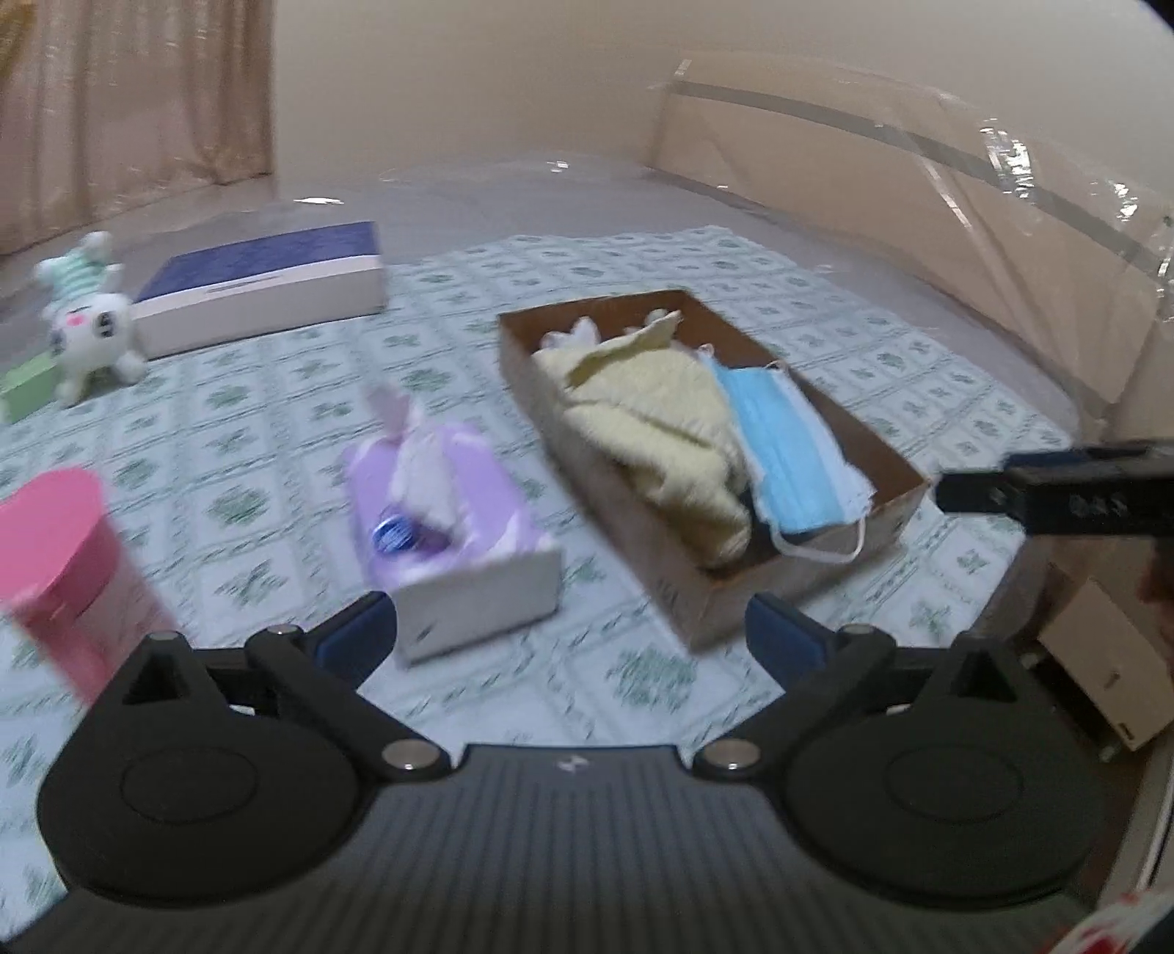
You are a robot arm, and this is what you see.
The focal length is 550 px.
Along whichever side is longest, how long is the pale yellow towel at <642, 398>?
16.5 cm

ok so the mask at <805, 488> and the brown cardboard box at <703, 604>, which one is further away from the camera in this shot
The mask

